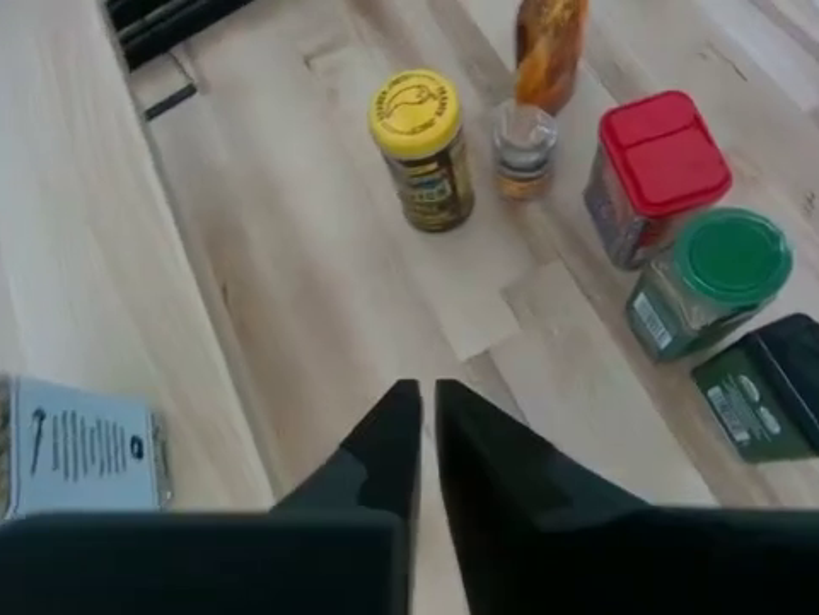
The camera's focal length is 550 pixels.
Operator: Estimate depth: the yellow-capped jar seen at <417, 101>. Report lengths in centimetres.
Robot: Maybe 28.6 centimetres.
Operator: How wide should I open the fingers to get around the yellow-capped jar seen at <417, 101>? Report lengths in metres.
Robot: It's about 0.043 metres across.
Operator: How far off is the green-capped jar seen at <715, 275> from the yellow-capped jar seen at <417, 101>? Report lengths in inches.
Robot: Estimated: 6.4 inches.
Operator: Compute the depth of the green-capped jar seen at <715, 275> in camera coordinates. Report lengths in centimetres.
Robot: Around 22.9 centimetres.
